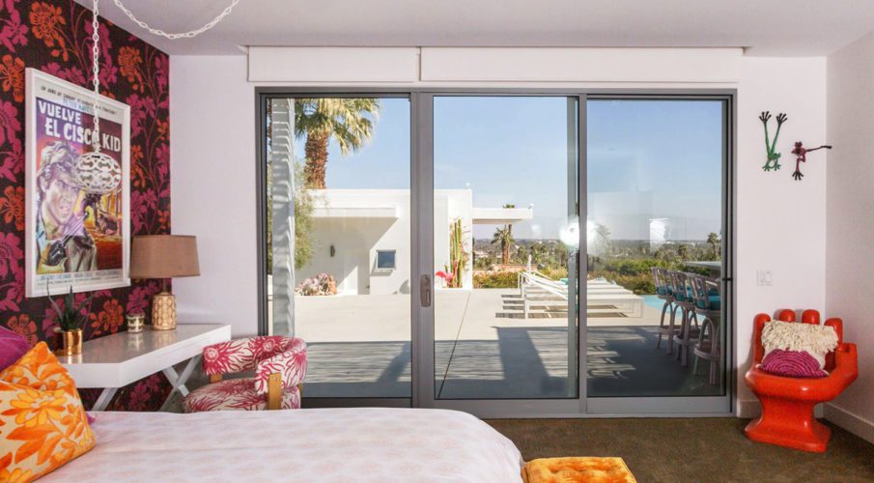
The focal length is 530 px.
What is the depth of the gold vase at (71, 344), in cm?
260.0
